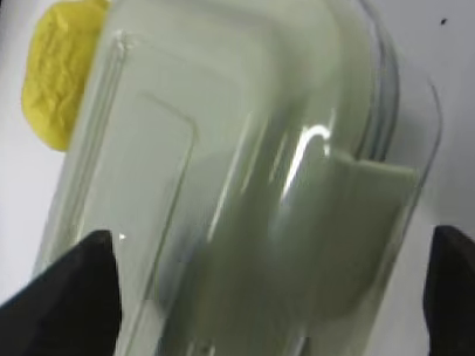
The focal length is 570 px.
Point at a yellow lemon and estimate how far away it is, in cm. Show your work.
Location: (67, 33)
Edges: (38, 135), (76, 0)
Span in the image = √((76 - 38)² + (135 - 0)²) = 140 px
True span ≈ 5.9 cm
Depth = focal length · true span / span in the image = 570 · 5.9 / 140 = 24.0 cm
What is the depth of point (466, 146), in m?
0.14
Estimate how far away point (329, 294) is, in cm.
11.2
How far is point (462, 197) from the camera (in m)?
0.14
